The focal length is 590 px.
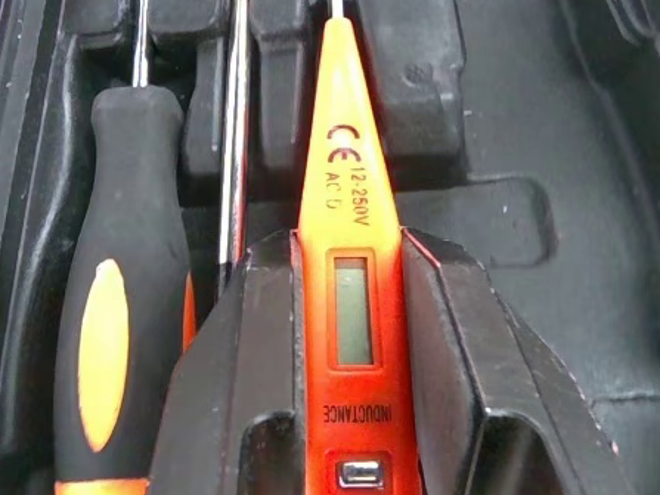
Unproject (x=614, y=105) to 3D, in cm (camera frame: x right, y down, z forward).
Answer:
(6.4, -3.2, 13.2)

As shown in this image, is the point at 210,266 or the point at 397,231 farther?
the point at 210,266

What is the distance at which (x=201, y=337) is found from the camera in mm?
69

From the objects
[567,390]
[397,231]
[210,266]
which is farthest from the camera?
[210,266]

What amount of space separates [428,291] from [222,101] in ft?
0.241

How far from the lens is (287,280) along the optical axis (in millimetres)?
77

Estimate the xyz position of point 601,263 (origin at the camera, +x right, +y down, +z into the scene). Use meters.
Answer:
(0.056, 0.003, 0.122)

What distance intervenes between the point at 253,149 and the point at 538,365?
0.078m

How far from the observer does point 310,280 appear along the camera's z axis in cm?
8.7

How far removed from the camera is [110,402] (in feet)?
0.324

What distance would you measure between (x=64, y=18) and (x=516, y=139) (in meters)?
0.108

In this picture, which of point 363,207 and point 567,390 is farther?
point 363,207

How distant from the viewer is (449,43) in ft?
0.395

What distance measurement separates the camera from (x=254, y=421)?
5.8cm

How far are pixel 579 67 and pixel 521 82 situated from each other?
0.014m

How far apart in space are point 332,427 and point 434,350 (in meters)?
0.020

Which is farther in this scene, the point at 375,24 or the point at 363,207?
the point at 375,24

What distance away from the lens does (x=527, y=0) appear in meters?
0.145

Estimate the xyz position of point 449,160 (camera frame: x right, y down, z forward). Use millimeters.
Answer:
(25, -18, 122)

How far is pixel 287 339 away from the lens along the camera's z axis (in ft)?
0.218

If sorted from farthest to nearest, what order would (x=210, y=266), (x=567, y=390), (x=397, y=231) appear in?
1. (x=210, y=266)
2. (x=397, y=231)
3. (x=567, y=390)

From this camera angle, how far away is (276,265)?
8.1 centimetres
